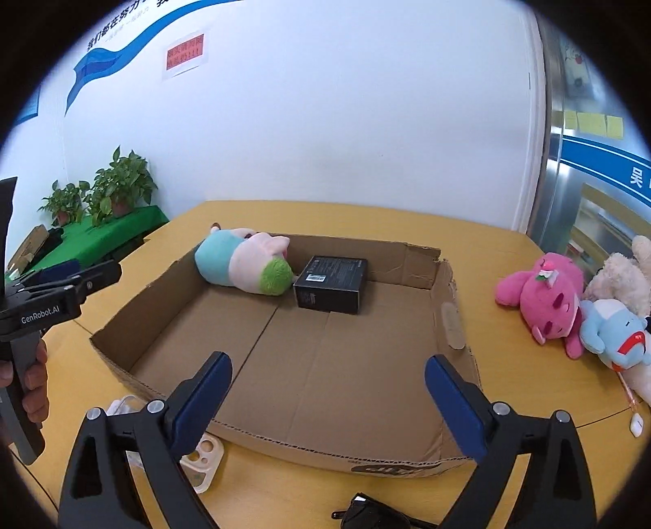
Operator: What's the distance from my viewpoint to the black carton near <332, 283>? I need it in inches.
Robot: Close to 14.8 inches.
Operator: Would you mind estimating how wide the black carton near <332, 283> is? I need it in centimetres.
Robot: Looks like 10.4 centimetres.
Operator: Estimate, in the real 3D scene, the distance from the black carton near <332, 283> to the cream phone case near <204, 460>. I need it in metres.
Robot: It's about 0.295 metres.
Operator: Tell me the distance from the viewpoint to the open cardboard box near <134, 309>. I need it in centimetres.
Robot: Approximately 28.3 centimetres.
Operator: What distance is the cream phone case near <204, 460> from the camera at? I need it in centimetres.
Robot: It's about 18.3 centimetres away.
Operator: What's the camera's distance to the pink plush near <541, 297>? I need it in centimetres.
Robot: That's 30.2 centimetres.
